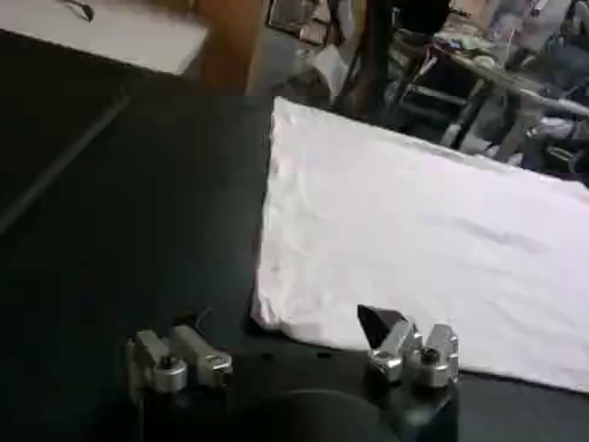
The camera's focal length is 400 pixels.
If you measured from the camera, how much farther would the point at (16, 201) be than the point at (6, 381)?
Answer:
The point at (16, 201) sits 11.4 cm further back.
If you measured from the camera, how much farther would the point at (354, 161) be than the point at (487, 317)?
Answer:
The point at (354, 161) sits 20.3 cm further back.
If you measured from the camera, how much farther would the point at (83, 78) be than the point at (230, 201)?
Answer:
The point at (83, 78) sits 15.6 cm further back.
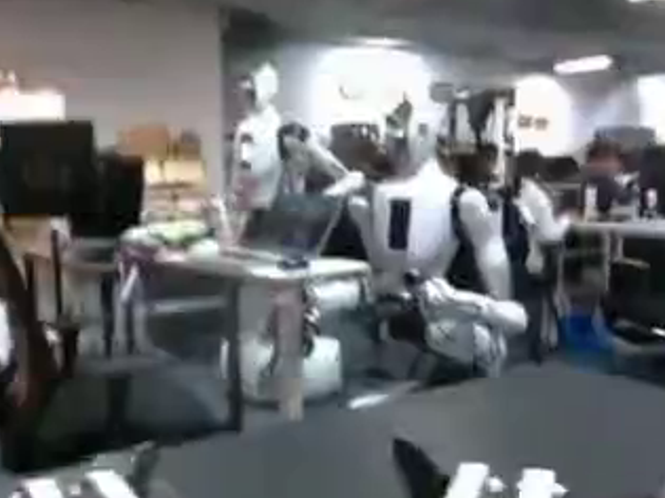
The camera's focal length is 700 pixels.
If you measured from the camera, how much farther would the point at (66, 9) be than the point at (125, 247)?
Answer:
The point at (66, 9) sits 323.4 cm further back.
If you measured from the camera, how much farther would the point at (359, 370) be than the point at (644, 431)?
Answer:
The point at (359, 370) sits 280.2 cm further back.
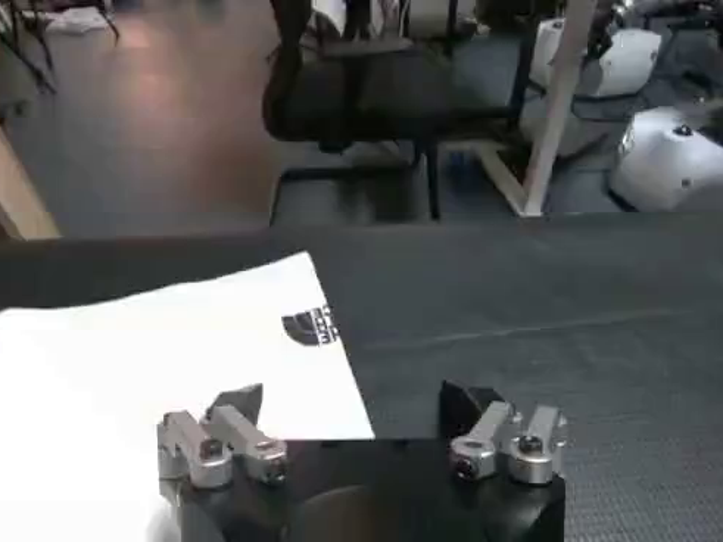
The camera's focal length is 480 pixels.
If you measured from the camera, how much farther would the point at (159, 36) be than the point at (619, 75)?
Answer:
The point at (159, 36) sits 115.4 cm further back.
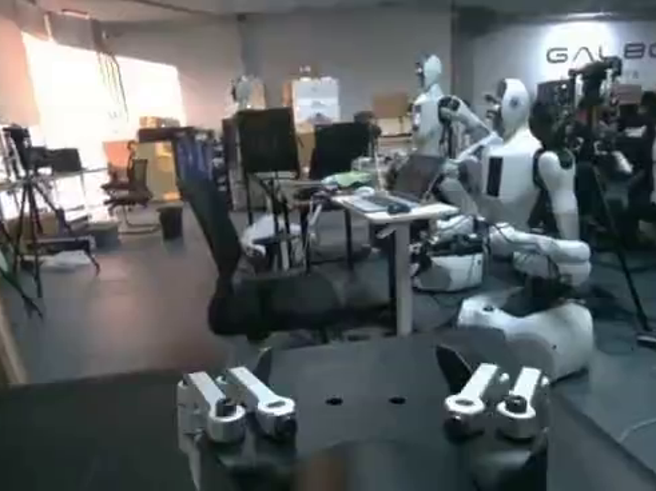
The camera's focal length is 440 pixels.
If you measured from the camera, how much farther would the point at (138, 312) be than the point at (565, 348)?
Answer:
The point at (138, 312) sits 133.2 cm further back.
